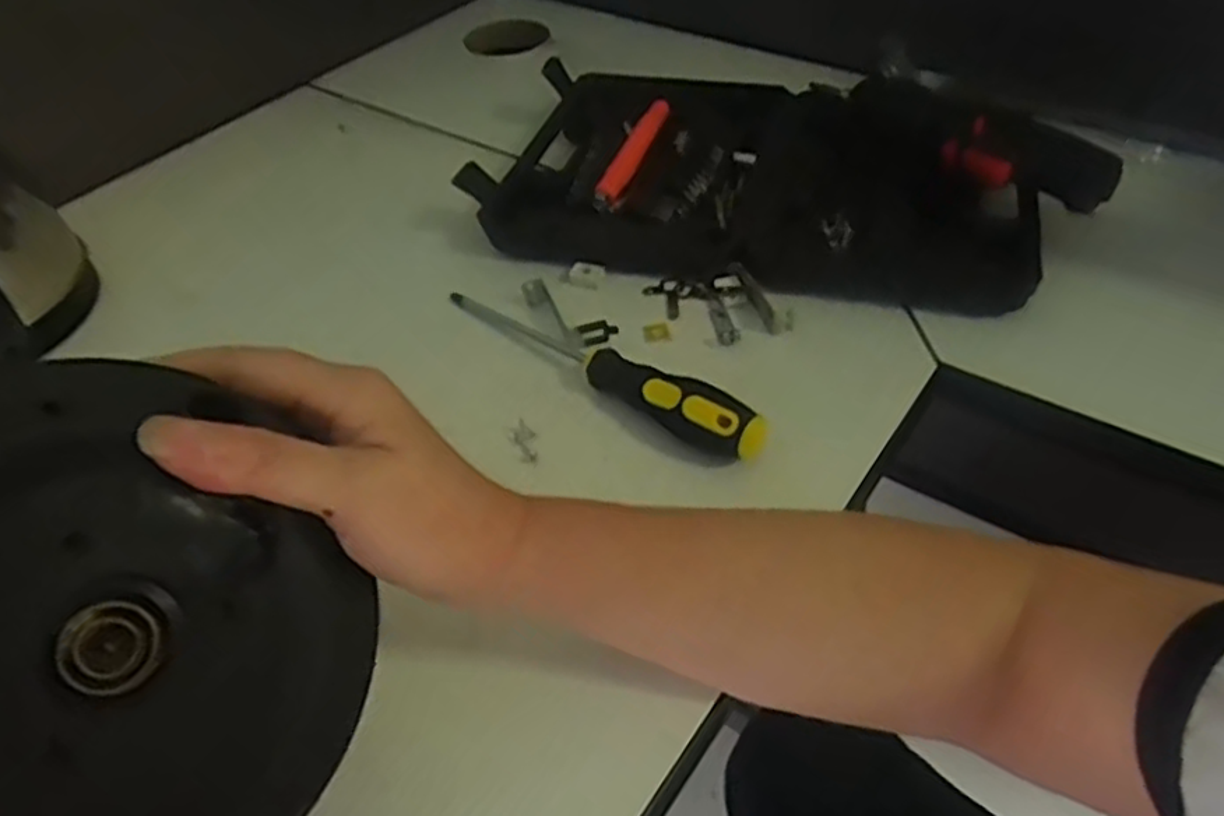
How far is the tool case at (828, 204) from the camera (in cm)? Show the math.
Edges: (455, 174), (1041, 244)
Physical size across the view ~ 38.6 cm
Size in pixels = sqrt((1041 - 455)**2 + (244 - 174)**2) = 590 px
Focal length ~ 840 px
Distance from the camera = focal length * physical size / size in pixels = 840 * 38.6 / 590 = 55.0 cm
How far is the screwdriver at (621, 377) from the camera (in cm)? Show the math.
Edges: (456, 293), (738, 459)
Physical size across the view ~ 17.6 cm
Size in pixels = sqrt((738 - 456)**2 + (459 - 293)**2) = 327 px
Distance from the camera = focal length * physical size / size in pixels = 840 * 17.6 / 327 = 45.2 cm
